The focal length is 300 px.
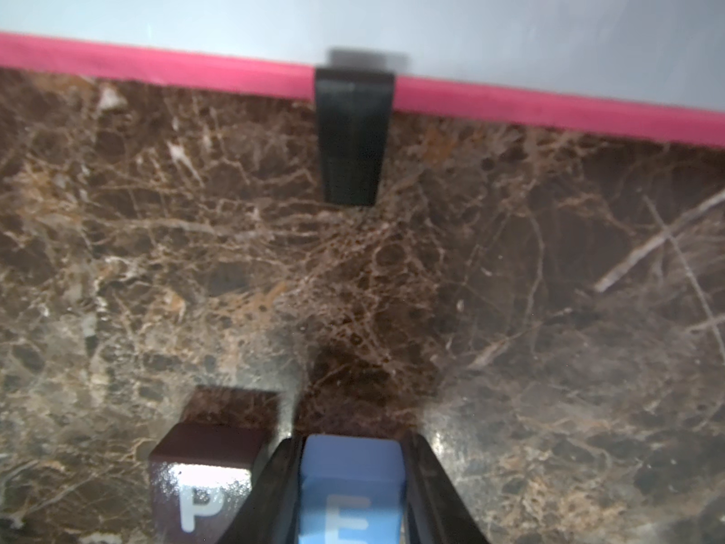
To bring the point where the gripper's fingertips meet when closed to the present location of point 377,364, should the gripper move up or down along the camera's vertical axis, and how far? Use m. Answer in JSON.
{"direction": "up", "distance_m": 0.026}

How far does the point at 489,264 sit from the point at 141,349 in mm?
107

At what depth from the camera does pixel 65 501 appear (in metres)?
0.101

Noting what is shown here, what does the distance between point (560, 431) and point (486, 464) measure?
0.97 inches

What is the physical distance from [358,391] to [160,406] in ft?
0.212

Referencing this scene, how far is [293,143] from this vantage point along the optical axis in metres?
0.081

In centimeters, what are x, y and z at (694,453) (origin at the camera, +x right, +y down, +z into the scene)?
(10.3, 5.3, 9.9)

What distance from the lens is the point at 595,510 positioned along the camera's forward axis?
103 mm

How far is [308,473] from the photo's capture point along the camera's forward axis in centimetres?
8.0

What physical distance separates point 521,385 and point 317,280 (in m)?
0.068

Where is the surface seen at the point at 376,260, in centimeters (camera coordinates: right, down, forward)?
(0.4, -0.3, 8.7)

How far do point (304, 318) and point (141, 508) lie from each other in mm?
89

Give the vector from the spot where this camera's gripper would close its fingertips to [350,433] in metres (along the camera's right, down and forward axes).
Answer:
(0.000, -0.004, 0.003)

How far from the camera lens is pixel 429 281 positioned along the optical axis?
0.088 metres

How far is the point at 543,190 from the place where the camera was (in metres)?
0.084

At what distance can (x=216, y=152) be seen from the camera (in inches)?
3.20

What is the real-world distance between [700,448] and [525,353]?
0.064 m

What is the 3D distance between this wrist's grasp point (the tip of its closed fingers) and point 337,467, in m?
0.013

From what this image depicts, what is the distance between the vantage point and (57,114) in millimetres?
79

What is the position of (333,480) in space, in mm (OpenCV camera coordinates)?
(-8, 51, 79)

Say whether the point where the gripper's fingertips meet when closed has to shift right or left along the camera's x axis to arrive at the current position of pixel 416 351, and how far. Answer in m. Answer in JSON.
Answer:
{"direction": "right", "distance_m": 0.020}

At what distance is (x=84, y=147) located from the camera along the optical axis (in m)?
0.080
